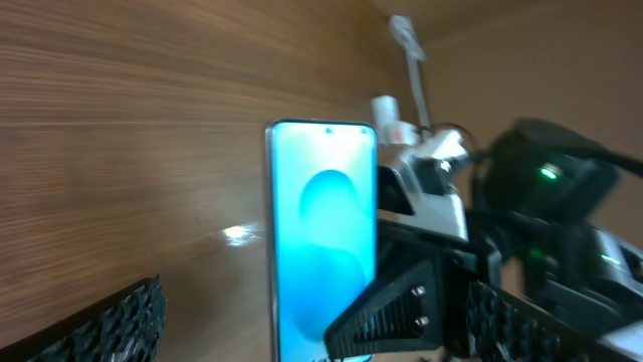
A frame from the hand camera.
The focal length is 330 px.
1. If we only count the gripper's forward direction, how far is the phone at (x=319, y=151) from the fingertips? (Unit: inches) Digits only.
3.1
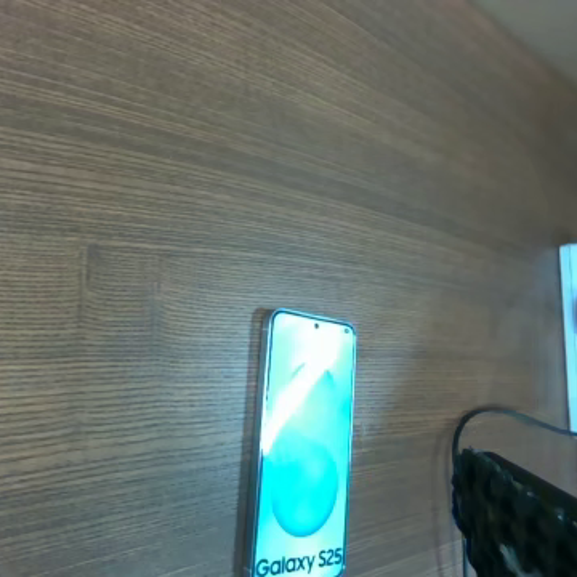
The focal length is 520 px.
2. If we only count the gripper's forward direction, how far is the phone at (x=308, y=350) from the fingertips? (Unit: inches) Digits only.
7.0
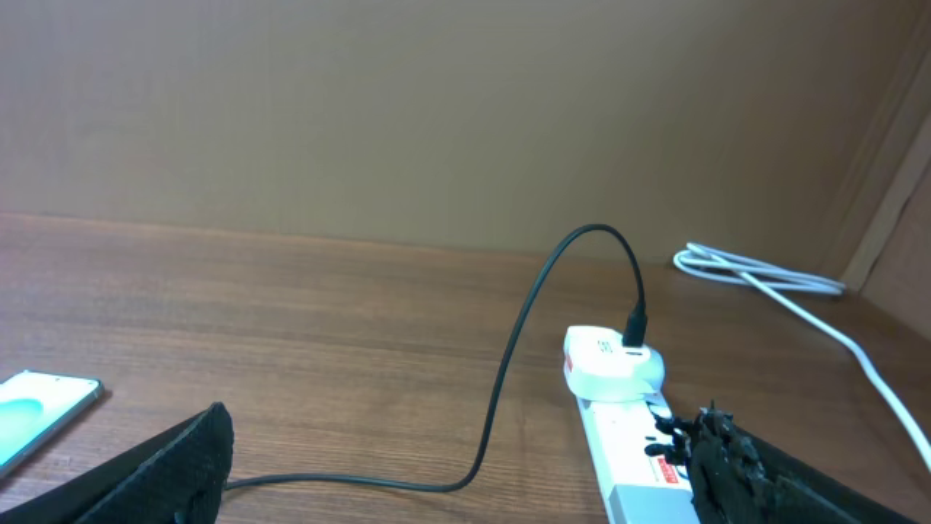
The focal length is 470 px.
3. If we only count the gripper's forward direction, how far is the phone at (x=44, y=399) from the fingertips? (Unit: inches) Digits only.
7.0
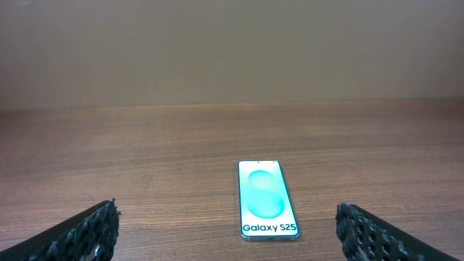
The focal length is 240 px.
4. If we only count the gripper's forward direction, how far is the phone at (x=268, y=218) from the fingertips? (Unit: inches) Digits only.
5.7
